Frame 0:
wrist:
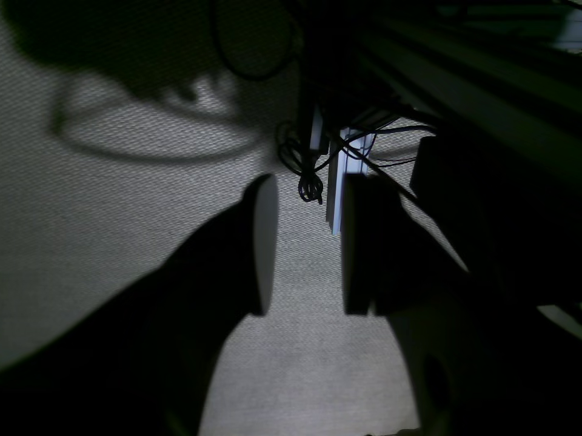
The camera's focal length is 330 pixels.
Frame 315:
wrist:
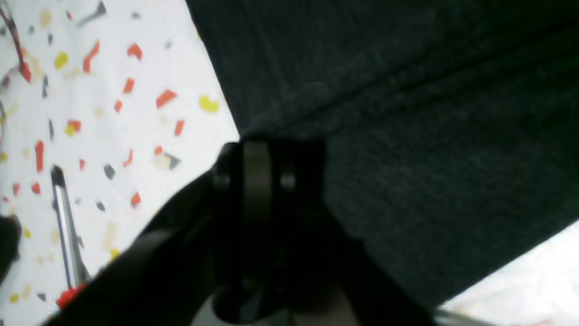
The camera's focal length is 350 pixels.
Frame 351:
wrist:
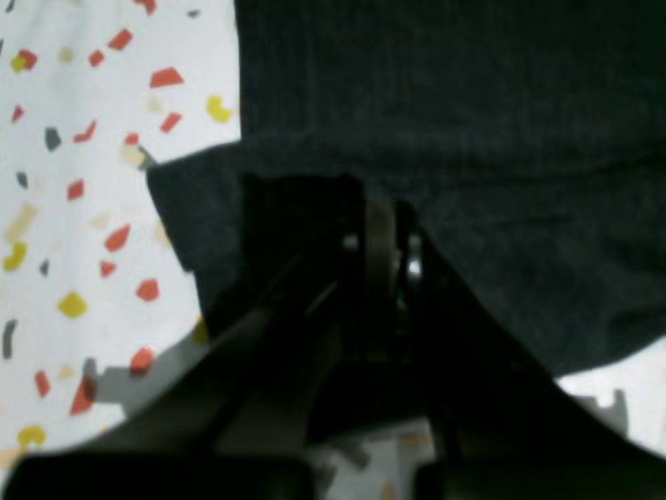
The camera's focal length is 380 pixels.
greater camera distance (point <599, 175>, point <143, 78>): point <143, 78>
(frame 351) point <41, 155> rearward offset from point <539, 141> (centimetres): 4.8
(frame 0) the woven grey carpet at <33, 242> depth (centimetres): 68.7
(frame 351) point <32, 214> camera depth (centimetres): 15.9
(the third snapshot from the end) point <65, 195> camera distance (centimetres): 63.4
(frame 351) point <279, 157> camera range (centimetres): 13.6
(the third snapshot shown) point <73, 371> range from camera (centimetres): 14.5
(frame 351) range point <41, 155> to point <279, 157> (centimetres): 9.9
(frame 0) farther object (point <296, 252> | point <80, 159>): point <296, 252>
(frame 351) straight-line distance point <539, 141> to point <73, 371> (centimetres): 17.9
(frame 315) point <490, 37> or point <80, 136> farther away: point <80, 136>
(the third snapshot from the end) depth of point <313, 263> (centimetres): 72.7
